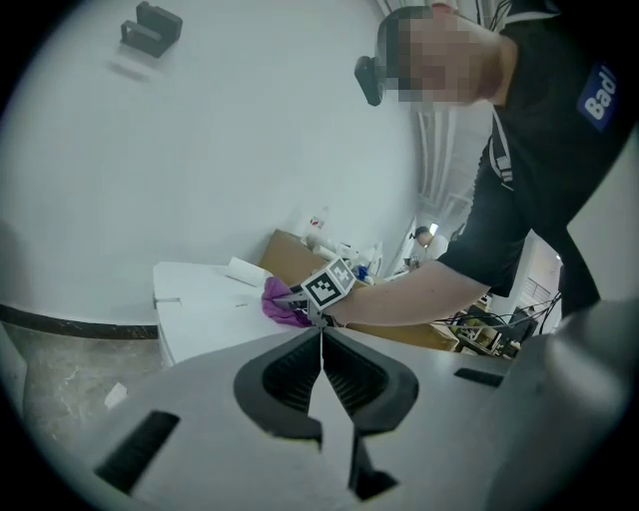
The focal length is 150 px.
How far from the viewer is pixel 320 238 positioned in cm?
64.6

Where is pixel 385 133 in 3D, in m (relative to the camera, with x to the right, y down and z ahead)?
(0.561, -1.044, 1.019)

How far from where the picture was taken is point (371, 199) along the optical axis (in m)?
1.343

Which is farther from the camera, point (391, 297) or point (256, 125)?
point (256, 125)

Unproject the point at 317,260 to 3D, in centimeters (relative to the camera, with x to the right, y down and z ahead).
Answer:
(-1.1, 2.0, 53.2)

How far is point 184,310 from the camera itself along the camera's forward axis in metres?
0.216

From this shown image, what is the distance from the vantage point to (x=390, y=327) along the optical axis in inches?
14.62

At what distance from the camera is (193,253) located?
18.36 inches

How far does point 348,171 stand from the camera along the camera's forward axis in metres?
0.920

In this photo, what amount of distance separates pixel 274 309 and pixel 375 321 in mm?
237

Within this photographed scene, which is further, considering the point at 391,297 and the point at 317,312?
the point at 317,312

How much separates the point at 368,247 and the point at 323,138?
4.680 feet

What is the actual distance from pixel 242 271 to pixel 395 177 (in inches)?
73.06

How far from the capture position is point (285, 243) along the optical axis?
2.093 feet

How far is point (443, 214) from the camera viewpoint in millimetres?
2967

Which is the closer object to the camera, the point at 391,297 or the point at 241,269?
the point at 391,297

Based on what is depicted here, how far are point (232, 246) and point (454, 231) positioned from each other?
506.0cm
